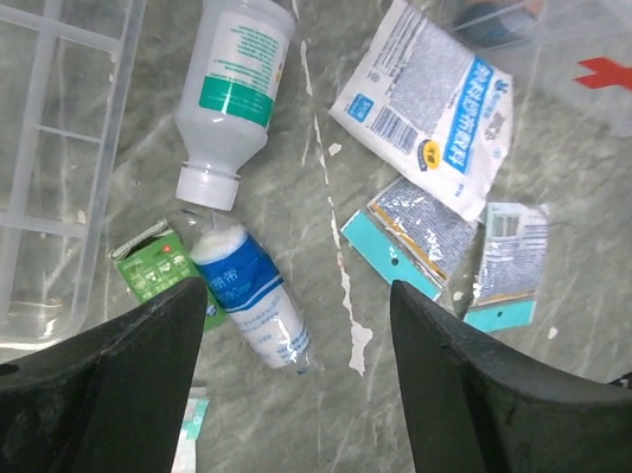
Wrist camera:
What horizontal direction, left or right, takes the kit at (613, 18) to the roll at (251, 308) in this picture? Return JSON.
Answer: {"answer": "left"}
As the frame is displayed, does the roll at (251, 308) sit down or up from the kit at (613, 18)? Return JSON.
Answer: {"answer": "down"}
